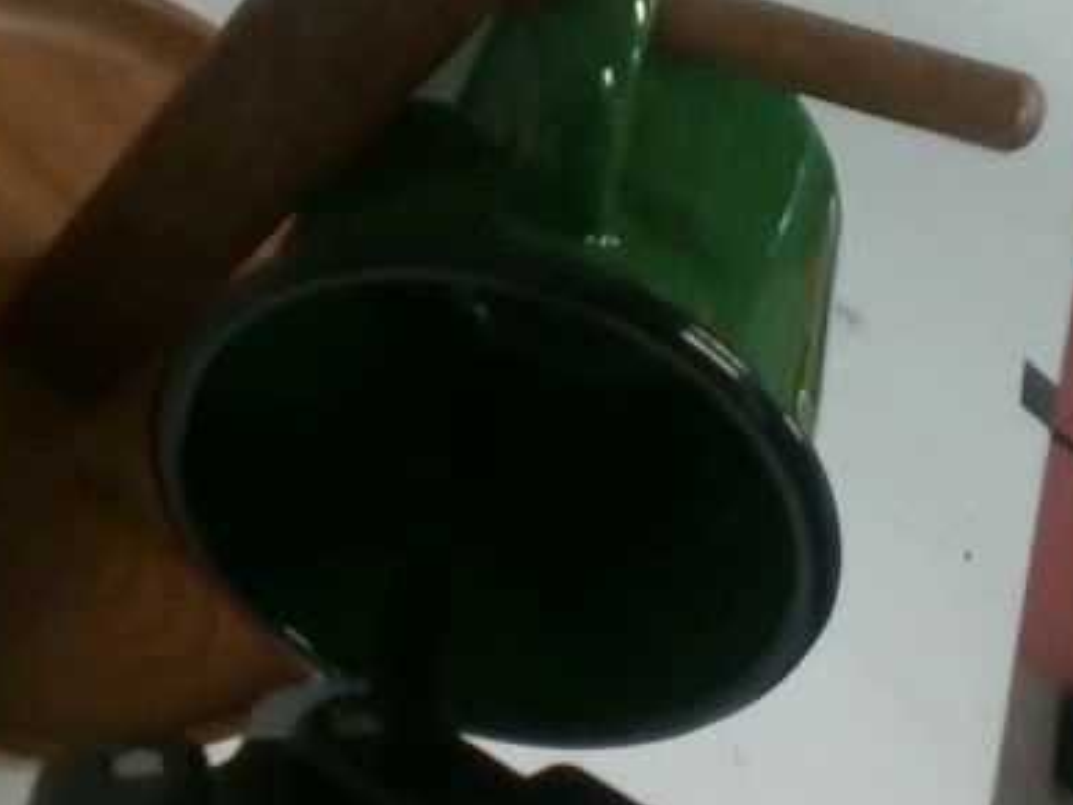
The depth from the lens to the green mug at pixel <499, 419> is 28.6 cm.
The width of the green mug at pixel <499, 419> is 10.9 cm.
